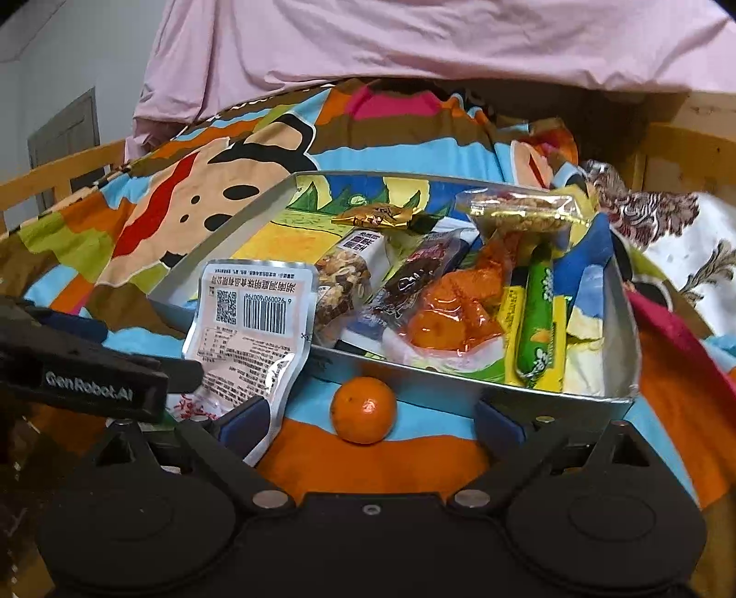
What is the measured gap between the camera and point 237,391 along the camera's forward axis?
0.178 metres

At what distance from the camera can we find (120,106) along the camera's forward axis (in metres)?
0.898

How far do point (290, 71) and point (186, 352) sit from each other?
0.570 metres

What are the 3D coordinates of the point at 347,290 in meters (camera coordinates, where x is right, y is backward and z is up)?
(-0.016, -0.226, 0.018)

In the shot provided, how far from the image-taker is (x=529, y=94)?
478 millimetres

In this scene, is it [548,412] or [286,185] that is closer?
[548,412]

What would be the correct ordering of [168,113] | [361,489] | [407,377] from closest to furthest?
1. [361,489]
2. [407,377]
3. [168,113]

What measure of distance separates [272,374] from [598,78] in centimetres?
55.6

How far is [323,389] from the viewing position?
192mm

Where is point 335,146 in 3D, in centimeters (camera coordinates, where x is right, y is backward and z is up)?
(-4.9, -41.8, 22.8)

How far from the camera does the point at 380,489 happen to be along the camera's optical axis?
0.135 meters

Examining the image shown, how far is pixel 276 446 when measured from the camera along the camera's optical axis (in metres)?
0.159

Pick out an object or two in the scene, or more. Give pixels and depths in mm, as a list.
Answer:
- small gold wrapper (375, 215): 272 mm
- green sausage stick (536, 317): 176 mm
- nut bar (342, 275): 230 mm
- gold-edged bar (520, 213): 195 mm
- pink sheet (414, 41): 425 mm
- mandarin (363, 409): 158 mm

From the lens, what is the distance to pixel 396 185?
0.363 meters

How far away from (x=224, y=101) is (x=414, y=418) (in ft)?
2.574

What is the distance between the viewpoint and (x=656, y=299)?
17.8 centimetres

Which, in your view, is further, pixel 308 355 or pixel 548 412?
pixel 308 355

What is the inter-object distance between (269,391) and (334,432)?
4.0 cm
